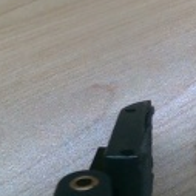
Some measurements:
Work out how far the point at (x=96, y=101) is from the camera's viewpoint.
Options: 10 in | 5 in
5 in
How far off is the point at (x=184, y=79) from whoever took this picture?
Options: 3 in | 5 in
5 in
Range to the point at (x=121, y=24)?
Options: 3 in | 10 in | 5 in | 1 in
5 in
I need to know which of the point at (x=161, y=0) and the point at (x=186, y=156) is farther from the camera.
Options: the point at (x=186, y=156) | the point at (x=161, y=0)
the point at (x=161, y=0)
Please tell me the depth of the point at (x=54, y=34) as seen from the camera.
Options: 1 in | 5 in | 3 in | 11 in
5 in
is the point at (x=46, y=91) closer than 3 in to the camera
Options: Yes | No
No
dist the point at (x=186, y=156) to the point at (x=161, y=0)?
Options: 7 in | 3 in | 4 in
3 in
